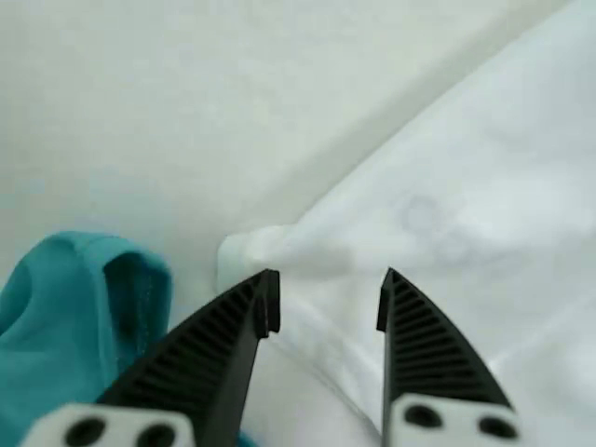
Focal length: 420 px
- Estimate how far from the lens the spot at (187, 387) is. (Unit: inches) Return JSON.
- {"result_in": 3.3}
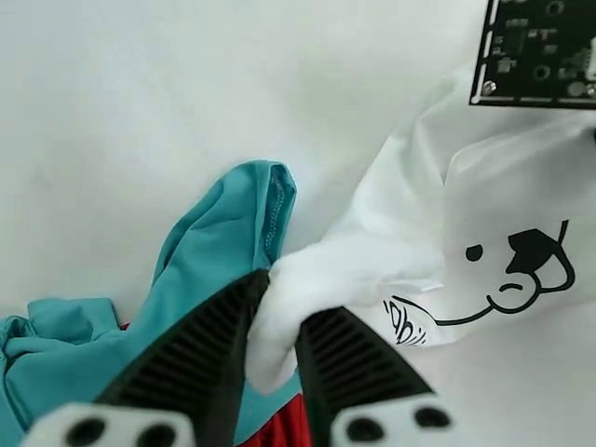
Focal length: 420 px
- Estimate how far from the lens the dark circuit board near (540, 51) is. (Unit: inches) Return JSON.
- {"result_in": 6.0}
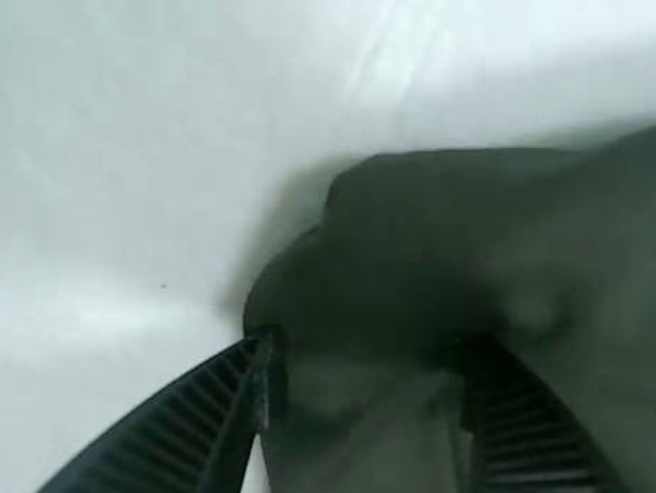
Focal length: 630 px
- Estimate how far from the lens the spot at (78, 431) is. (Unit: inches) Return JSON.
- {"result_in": 5.2}
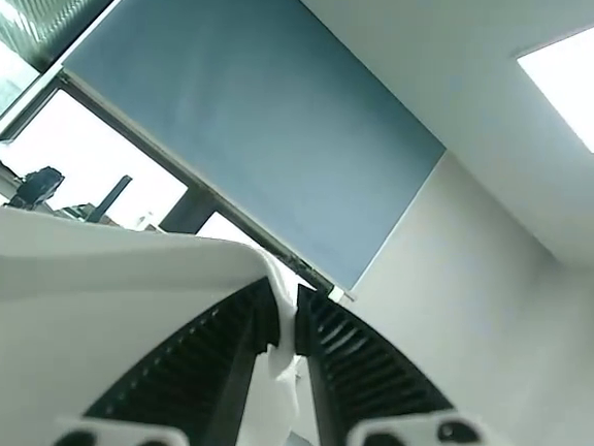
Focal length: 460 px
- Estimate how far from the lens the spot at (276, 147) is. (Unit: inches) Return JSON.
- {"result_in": 95.4}
